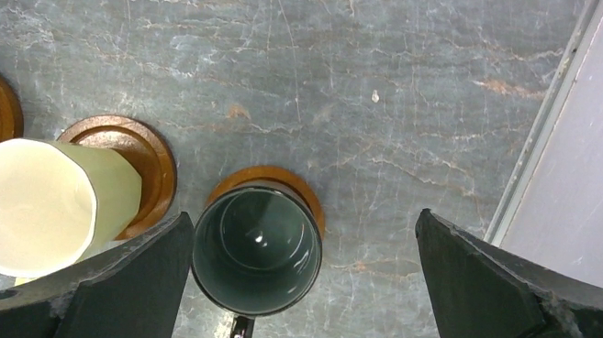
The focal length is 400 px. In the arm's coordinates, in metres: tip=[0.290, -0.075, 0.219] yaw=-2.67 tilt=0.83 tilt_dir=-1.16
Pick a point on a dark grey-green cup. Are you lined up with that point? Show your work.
Dark grey-green cup: at (257, 250)
Where the gripper would land if lowered vertically: (291, 183)
Gap right in the picture ≈ -0.030 m
Gap up in the picture ≈ -0.060 m
Picture right, in the arm's axes = (cos(yaw), sin(yaw)) = (cos(-2.67), sin(-2.67)) = (-0.891, -0.454)
Picture up, in the arm's axes = (-sin(yaw), cos(yaw)) = (0.454, -0.891)
Move = gap right × picture right + gap up × picture up = -0.030 × (-0.891, -0.454) + (-0.060) × (0.454, -0.891) = (-0.001, 0.067) m
Goal = tip + move = (0.290, -0.075) + (-0.001, 0.067) = (0.289, -0.008) m
Length of the move = √((-0.001)² + 0.067²) = 0.067 m
Lined up (within 0.02 m)? 0.067 ≥ 0.02, so no
